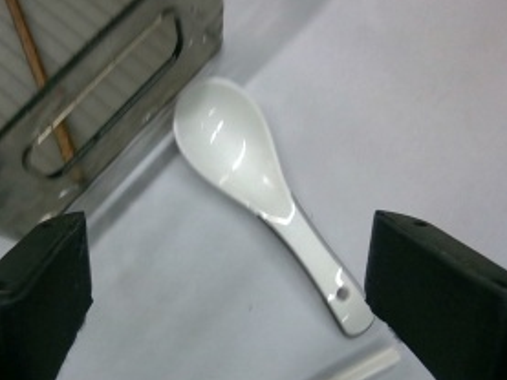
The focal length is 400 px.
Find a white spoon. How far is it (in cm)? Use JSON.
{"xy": [220, 126], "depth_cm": 19.0}
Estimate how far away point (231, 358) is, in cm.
17.9
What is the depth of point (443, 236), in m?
0.082
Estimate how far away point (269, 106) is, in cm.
20.7
